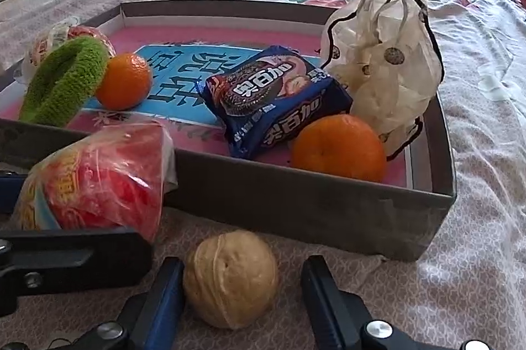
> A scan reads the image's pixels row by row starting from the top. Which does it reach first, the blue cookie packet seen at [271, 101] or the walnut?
The blue cookie packet.
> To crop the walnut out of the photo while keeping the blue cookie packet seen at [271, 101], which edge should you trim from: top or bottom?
Bottom.
